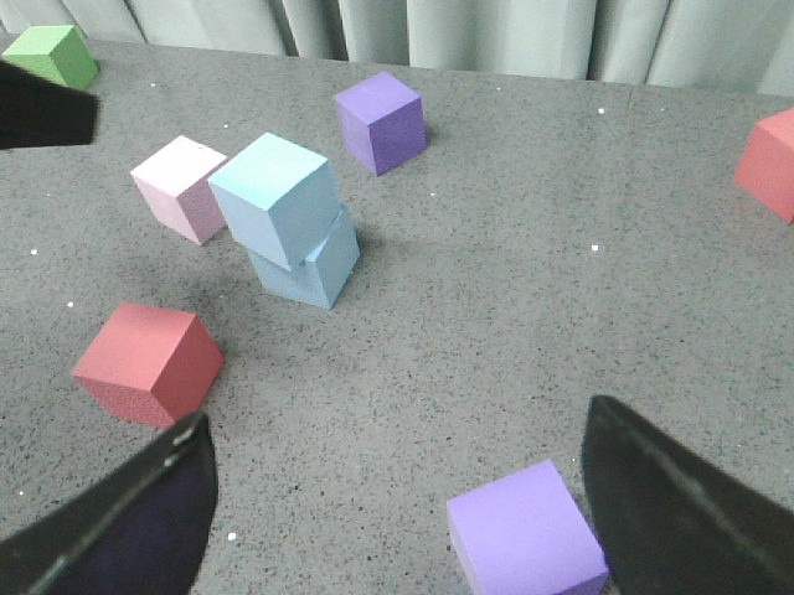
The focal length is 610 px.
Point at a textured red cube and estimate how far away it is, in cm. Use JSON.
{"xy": [150, 366], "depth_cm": 39.3}
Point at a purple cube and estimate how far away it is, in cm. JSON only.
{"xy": [381, 120], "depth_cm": 53.9}
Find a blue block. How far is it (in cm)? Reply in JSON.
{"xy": [277, 197], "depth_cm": 39.1}
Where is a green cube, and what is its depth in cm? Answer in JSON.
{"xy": [51, 50], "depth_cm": 67.8}
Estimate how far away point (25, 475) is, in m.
0.420
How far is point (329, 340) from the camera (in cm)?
46.4
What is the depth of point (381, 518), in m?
0.376
